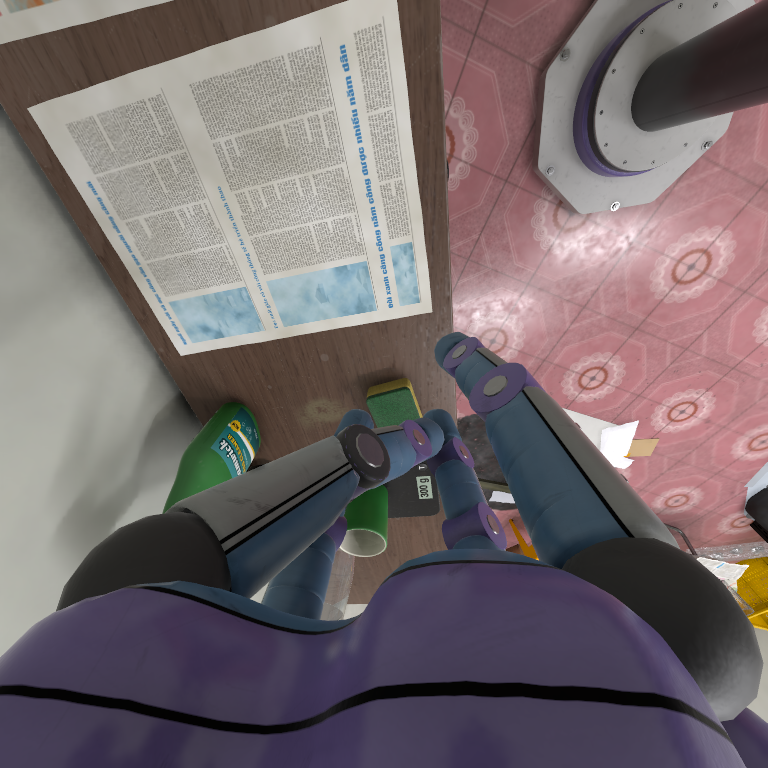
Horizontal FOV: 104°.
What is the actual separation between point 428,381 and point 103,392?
16.21 inches

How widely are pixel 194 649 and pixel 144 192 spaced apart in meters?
0.44

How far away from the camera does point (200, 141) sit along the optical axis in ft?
0.96

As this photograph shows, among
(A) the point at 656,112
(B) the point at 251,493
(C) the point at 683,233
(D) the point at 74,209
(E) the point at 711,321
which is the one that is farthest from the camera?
(E) the point at 711,321

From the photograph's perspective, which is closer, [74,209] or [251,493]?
[251,493]

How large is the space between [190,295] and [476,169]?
961mm

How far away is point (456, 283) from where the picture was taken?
3.693ft

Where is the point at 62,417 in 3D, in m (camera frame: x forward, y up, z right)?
(0.317, -0.036, -0.344)

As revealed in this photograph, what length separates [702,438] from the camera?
1.47 meters

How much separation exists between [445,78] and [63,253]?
1.02 m

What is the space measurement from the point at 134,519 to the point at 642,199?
145.3 centimetres

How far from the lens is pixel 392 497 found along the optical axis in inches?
21.45

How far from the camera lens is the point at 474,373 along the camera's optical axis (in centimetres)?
11.3

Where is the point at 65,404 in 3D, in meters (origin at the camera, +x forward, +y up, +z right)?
(0.321, -0.022, -0.345)

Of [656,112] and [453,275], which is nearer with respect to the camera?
[656,112]

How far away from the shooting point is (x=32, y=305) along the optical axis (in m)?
0.30

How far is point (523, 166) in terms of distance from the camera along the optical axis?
36.50 inches

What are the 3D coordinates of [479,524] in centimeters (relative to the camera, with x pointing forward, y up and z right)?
(13.1, -6.2, 4.2)

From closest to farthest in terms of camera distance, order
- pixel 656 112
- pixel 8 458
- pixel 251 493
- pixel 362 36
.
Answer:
pixel 251 493, pixel 362 36, pixel 8 458, pixel 656 112

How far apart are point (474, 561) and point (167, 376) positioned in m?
0.54

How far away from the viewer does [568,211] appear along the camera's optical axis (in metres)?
0.98

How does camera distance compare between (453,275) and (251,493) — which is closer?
(251,493)

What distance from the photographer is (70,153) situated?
0.30m
